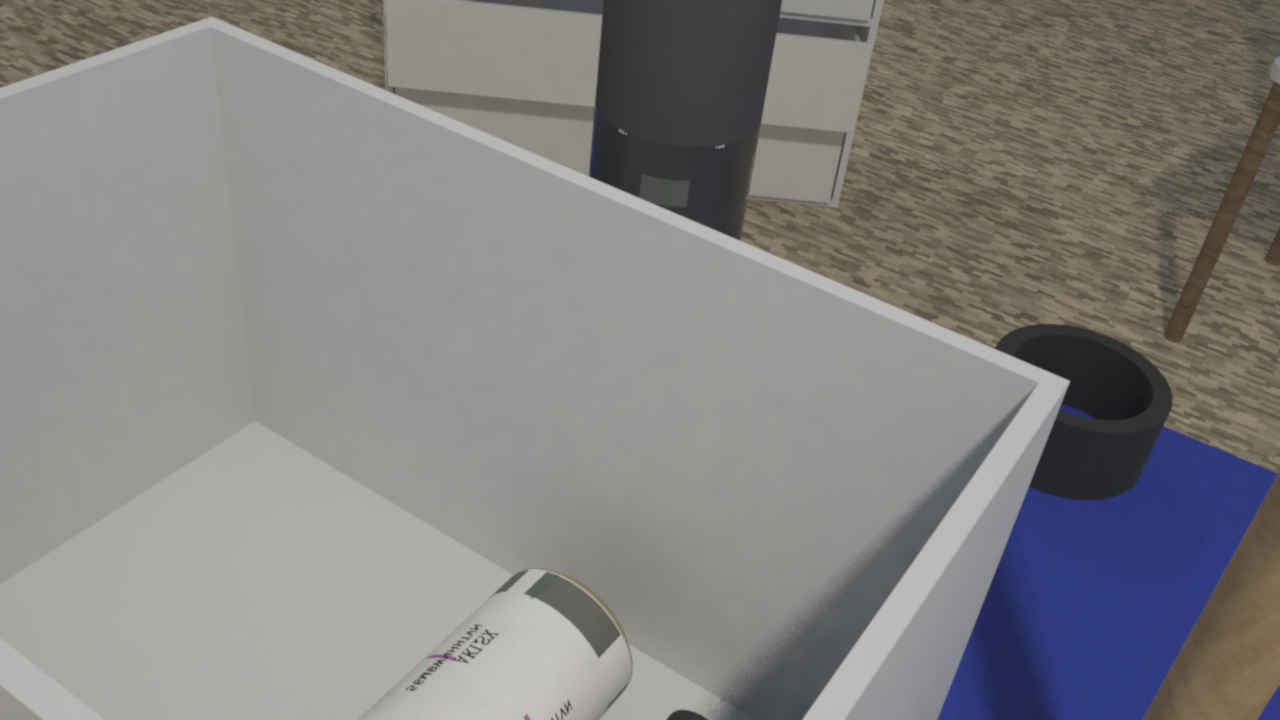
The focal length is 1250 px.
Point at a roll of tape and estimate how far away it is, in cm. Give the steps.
Position in the image: (1099, 394)
Opposite edges: (1072, 326), (1114, 496)
Apparent span = √((1114 − 1072)² + (496 − 326)²) = 175 px
Real span ≈ 10.2 cm
Distance from the camera = focal length × real span / apparent span = 1250 × 10.2 / 175 = 72.9 cm
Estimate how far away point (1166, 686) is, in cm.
40.2
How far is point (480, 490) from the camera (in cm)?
56.9
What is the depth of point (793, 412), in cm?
44.1
